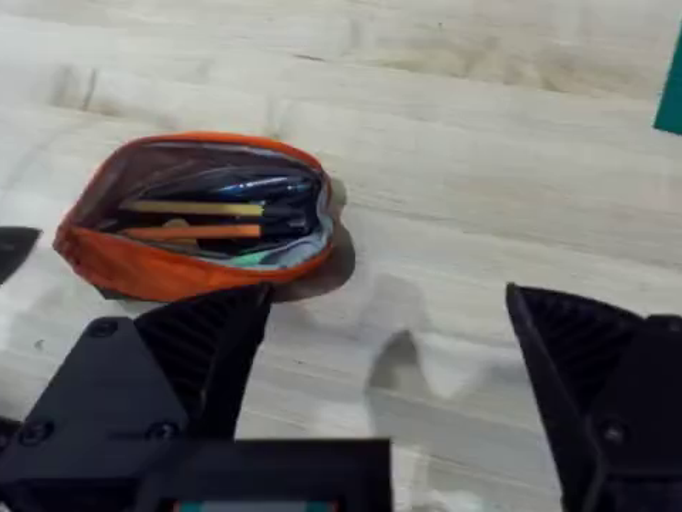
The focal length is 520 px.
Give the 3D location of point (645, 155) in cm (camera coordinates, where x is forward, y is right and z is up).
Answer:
(41.1, 25.3, 8.3)

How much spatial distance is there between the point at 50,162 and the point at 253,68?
0.714 feet

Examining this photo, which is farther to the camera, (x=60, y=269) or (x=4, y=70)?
(x=4, y=70)

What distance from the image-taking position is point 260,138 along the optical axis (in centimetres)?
38.2

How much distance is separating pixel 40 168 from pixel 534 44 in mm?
481

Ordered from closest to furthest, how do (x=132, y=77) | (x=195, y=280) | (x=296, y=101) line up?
(x=195, y=280), (x=296, y=101), (x=132, y=77)

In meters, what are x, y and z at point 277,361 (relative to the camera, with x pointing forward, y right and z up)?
(0.443, -0.052, -0.089)

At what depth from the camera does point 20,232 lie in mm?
308

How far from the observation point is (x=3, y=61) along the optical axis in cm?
56.4

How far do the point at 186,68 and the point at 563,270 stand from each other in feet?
1.306

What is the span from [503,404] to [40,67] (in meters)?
0.553

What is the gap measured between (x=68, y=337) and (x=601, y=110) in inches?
20.00

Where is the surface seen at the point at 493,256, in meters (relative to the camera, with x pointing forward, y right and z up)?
(0.422, 0.127, -0.001)

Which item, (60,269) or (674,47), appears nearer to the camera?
(674,47)

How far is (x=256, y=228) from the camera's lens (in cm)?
42.9

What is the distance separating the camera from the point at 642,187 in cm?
40.7

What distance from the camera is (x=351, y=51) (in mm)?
485

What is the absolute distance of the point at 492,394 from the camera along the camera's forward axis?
0.402 m

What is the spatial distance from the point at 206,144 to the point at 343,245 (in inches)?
5.48

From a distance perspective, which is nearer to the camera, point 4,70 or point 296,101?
point 296,101

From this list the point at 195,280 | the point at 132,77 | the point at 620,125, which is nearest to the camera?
the point at 195,280

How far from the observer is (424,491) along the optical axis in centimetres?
39.9

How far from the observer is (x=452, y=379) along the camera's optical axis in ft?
1.346
